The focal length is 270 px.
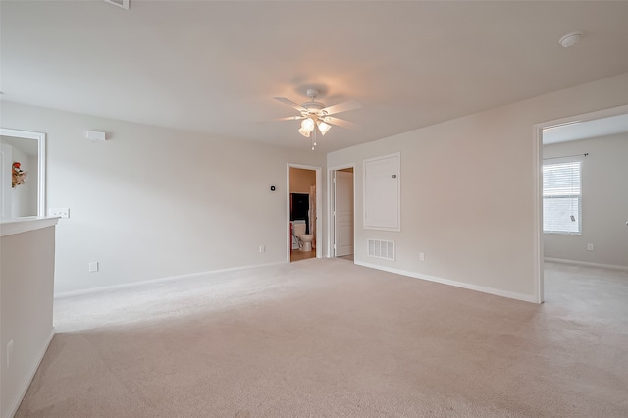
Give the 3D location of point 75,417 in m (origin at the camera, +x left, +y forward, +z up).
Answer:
(1.30, 1.47, -1.14)

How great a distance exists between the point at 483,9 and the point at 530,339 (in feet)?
8.50

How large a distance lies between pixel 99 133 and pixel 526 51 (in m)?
4.97

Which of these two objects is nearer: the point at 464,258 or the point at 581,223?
the point at 464,258

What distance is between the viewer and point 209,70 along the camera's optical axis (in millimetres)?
2549

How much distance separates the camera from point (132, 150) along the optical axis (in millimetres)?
4047

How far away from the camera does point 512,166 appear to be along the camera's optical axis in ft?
11.2

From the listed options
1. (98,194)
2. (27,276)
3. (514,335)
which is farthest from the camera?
(98,194)

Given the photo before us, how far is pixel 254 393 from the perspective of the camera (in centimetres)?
165

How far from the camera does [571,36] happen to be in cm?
205

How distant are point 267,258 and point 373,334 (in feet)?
10.9

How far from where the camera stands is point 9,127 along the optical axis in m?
3.28

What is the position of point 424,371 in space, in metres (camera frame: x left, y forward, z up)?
(-0.76, 1.86, -1.12)

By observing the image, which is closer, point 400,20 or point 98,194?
point 400,20

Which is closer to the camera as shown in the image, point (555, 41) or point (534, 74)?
point (555, 41)

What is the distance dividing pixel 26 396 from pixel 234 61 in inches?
109

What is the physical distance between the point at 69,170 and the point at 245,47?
314 centimetres

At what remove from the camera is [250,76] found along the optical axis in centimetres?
265

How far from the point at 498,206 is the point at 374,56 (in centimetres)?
260

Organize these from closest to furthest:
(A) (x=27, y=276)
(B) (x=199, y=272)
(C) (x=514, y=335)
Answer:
(A) (x=27, y=276)
(C) (x=514, y=335)
(B) (x=199, y=272)

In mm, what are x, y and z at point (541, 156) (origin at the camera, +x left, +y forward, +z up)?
(-2705, 3221, 625)

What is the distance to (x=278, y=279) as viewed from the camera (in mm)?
4387

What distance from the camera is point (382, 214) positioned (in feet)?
16.8
